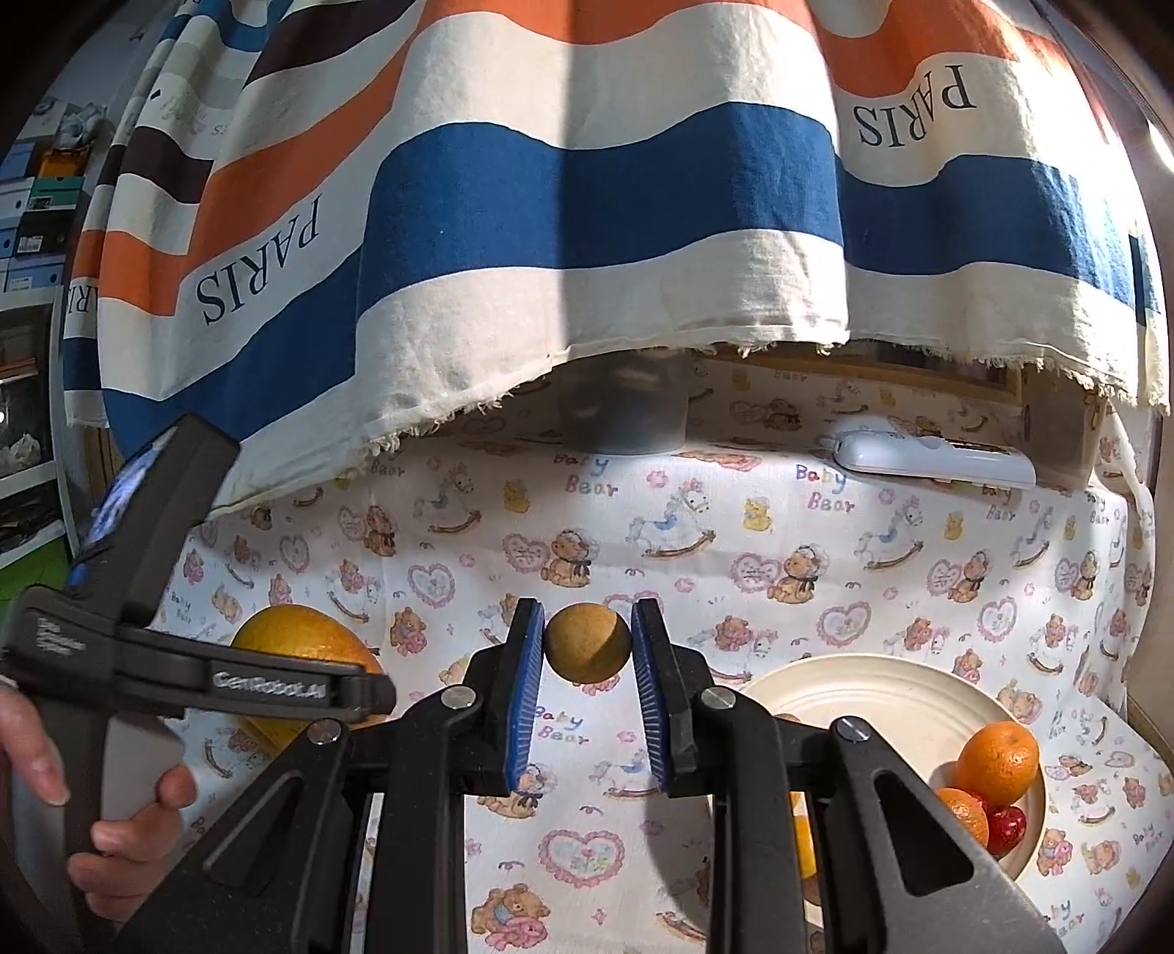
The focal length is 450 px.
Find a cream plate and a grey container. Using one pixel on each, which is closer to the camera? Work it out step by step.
Cream plate: pixel (881, 683), depth ≈ 21.9 cm
Grey container: pixel (624, 419), depth ≈ 24.7 cm
Compare the depths: 21.9 < 24.7
Closer to the camera: cream plate
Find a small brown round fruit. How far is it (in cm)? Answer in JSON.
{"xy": [588, 646], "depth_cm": 11.5}
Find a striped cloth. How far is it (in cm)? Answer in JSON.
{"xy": [588, 221], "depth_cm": 18.1}
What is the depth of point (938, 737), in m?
0.17
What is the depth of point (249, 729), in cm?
15.2
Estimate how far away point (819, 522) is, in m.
0.22
